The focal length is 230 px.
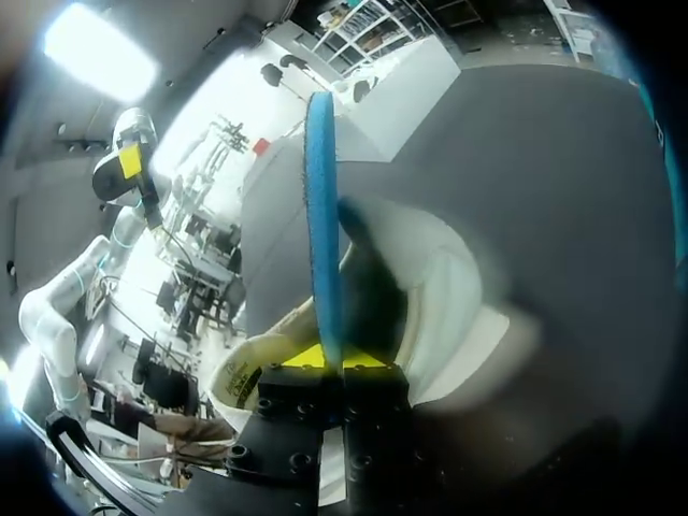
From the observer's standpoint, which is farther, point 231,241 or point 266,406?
point 231,241

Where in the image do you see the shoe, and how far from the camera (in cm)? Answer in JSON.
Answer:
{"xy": [441, 291], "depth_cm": 9.7}

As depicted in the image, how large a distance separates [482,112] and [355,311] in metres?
0.305

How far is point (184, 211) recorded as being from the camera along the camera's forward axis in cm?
139.3

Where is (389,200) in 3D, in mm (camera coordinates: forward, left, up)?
(272, -65, 75)

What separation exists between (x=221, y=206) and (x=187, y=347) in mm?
3189

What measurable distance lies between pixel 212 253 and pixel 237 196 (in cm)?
123.6

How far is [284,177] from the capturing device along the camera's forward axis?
2.614 ft

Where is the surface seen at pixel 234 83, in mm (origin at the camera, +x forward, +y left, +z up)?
(3033, 1963, 3394)

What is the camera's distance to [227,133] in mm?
1300

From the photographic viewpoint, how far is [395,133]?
29.4 centimetres

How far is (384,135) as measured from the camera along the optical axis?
0.290 metres

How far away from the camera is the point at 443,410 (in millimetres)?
118

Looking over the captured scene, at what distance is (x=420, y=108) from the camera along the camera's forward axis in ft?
0.950

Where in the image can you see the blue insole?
[324, 215]

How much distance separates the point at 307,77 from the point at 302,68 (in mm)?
261

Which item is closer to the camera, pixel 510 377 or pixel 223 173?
pixel 510 377

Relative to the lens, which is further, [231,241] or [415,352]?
[231,241]

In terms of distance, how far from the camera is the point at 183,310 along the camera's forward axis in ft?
5.279
